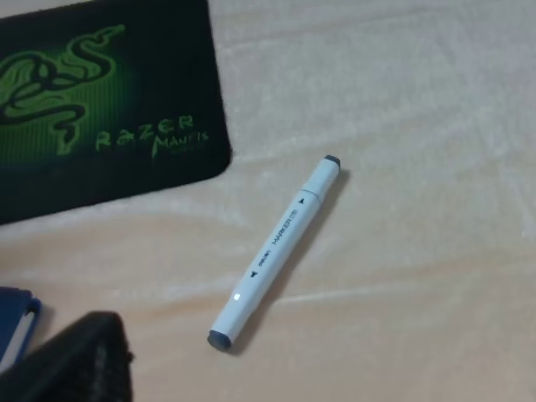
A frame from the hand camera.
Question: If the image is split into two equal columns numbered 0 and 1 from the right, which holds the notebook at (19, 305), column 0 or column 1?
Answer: column 1

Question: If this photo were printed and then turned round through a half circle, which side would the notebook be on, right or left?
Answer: right

